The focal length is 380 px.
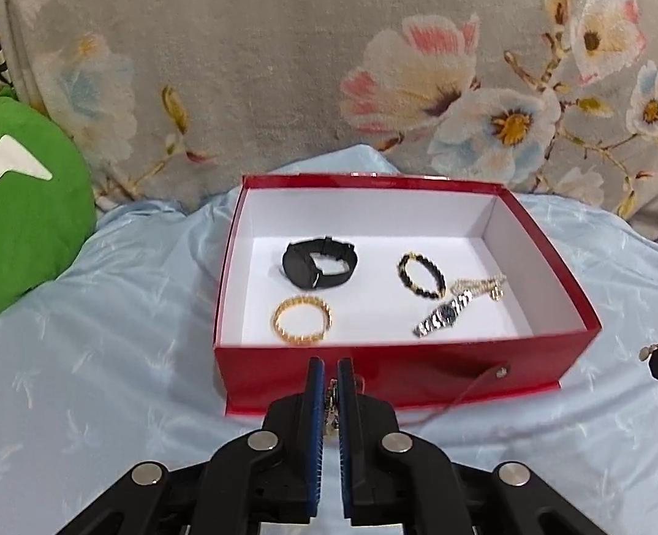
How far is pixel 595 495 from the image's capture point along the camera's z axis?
0.219m

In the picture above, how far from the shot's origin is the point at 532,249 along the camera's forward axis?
1.261ft

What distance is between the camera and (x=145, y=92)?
40.4 cm

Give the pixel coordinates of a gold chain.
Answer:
[481,288]

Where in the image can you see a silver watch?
(444, 317)

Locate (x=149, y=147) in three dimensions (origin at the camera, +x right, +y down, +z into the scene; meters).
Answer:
(-0.249, -0.167, 0.464)

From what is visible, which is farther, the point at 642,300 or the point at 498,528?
the point at 642,300

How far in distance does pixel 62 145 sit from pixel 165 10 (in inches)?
9.71

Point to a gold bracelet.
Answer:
(303,320)

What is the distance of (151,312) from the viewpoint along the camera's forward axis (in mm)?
369

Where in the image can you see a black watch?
(321,263)

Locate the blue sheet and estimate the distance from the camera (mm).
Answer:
[84,393], 281 mm

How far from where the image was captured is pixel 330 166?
1.636ft

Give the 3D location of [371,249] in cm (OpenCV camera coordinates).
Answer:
(5.3, -2.3, 46.7)

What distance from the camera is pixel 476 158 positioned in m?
0.533

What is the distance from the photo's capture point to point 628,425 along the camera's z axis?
0.273 meters

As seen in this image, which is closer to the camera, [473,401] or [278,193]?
[473,401]

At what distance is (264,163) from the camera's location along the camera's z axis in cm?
51.6

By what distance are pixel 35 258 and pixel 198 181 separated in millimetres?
260

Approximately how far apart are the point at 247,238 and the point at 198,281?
2.90 inches

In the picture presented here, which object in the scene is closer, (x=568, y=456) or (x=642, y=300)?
(x=568, y=456)

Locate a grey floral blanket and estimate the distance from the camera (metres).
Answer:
(330, 24), 0.375 metres

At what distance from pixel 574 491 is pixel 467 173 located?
1.544ft
